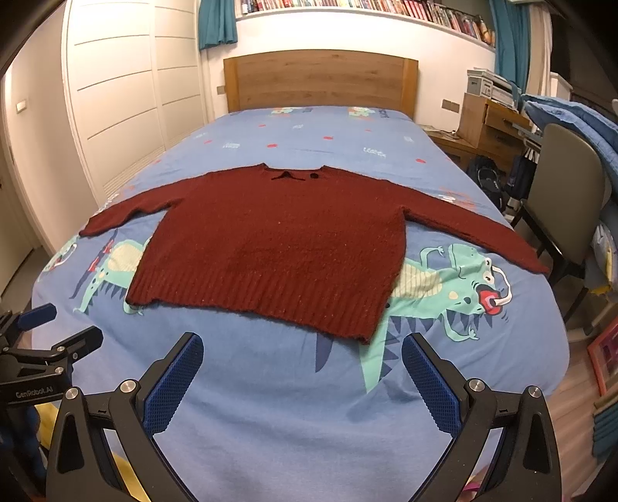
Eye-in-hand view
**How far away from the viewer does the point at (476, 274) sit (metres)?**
Approx. 0.332m.

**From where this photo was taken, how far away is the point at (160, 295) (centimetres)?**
Approx. 30.2cm.

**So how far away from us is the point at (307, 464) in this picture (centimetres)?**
Approx. 17.0cm.

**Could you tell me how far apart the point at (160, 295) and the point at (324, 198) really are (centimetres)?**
Approx. 34.1cm.

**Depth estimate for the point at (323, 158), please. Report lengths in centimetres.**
Approx. 66.0cm.

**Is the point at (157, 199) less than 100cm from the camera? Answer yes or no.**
Yes.

